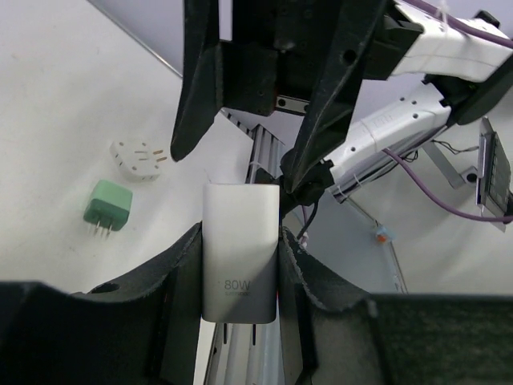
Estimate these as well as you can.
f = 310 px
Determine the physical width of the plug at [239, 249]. Approximately 2.9 cm.
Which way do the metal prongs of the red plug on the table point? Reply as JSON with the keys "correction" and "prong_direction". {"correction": "The plug with metal prongs showing on the table is green, not red.", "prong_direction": "towards the bottom of the photo"}
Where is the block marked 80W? Between the gripper's black fingers
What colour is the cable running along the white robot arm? Purple
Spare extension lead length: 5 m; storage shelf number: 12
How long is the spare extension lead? 5 m
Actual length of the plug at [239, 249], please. Looks like 5.4 cm.
